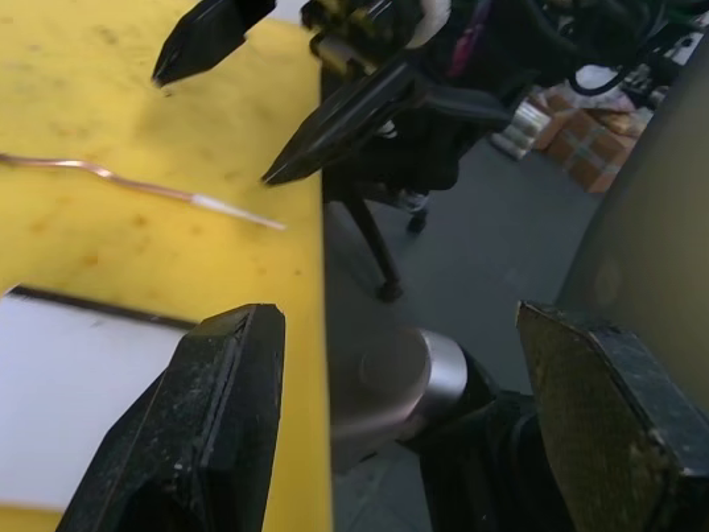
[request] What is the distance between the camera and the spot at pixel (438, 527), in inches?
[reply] 13.2
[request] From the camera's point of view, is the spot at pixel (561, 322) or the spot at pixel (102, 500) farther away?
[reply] spot at pixel (561, 322)
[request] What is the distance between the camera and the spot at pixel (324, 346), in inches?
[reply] 8.5
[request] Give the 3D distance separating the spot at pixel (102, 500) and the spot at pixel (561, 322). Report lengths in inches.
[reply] 2.8
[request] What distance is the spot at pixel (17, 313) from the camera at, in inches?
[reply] 6.9
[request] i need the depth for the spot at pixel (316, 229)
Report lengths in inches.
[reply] 9.9
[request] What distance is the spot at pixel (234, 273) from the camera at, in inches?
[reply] 8.8
